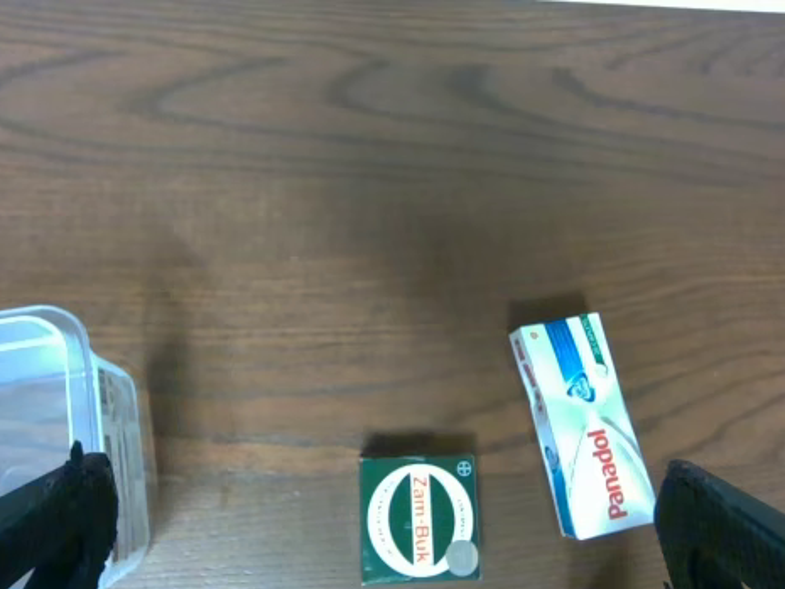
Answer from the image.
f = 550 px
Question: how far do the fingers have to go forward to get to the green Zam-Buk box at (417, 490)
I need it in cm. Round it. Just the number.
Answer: 15

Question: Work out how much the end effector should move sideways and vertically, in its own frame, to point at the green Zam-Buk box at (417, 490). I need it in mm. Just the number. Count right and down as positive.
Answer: [+16, +140]

